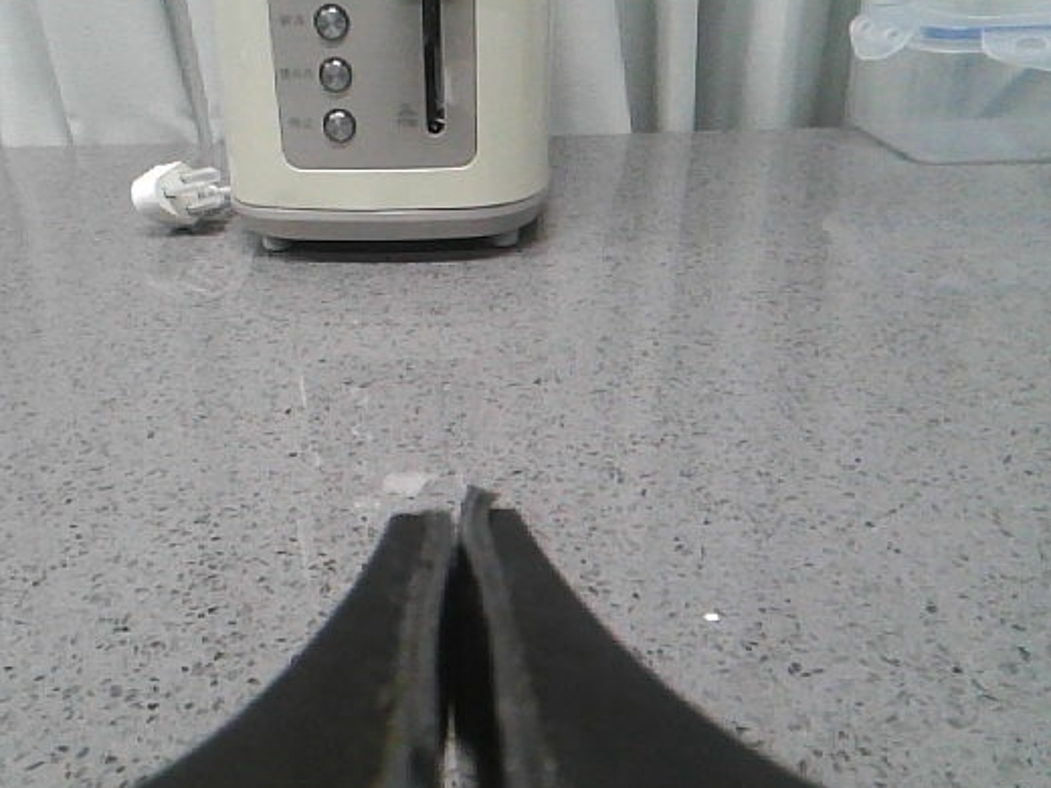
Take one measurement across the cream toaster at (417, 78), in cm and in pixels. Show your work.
Physical size: about 13.9 cm
Edge pixels: (221, 78), (548, 78)
Apparent size = 548 - 221 = 327 px
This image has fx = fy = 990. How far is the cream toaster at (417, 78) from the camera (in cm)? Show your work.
Depth = focal length * physical size / apparent size = 990 * 13.9 / 327 = 42.1 cm
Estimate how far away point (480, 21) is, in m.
0.399
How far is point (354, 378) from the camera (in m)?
0.343
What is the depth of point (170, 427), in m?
0.315
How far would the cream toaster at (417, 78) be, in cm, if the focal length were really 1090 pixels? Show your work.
Depth = focal length * physical size / apparent size = 1090 * 13.9 / 327 = 46.3 cm
